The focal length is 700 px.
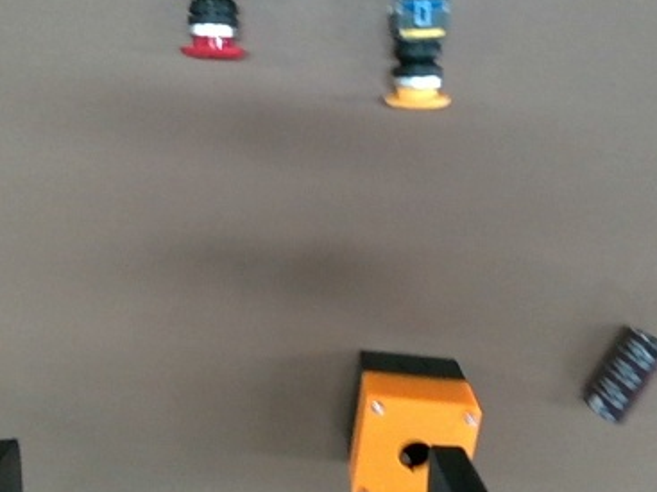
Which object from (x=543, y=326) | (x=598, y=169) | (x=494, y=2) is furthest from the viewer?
(x=543, y=326)

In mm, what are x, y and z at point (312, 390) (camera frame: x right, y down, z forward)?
(-12, 104, 506)

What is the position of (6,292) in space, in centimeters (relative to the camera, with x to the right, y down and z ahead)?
(-22.5, 3.3, 47.0)

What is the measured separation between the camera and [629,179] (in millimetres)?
464

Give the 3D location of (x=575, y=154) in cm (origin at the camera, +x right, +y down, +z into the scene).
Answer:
(15.9, -5.9, 45.6)

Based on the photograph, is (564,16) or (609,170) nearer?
(564,16)

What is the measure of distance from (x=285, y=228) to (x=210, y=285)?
0.067 metres

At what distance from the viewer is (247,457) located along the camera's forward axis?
52.3 cm

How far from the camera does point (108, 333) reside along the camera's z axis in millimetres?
484

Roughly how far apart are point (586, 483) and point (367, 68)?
35.2 cm

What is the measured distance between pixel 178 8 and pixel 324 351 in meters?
0.252

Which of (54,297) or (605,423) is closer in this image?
(54,297)

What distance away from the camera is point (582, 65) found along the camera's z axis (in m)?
0.437

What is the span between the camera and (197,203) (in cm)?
45.5

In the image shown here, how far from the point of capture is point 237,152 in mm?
445

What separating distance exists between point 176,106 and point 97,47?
0.061 m

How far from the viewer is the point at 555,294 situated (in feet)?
1.604

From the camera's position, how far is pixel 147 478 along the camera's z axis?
20.69 inches

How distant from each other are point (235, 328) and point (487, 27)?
25.9cm

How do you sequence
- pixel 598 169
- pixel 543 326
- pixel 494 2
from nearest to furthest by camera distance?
pixel 494 2
pixel 598 169
pixel 543 326

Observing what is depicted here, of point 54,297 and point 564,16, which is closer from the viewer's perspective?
point 564,16

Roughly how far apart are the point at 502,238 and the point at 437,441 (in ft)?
0.455

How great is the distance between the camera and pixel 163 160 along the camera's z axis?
1.457 ft
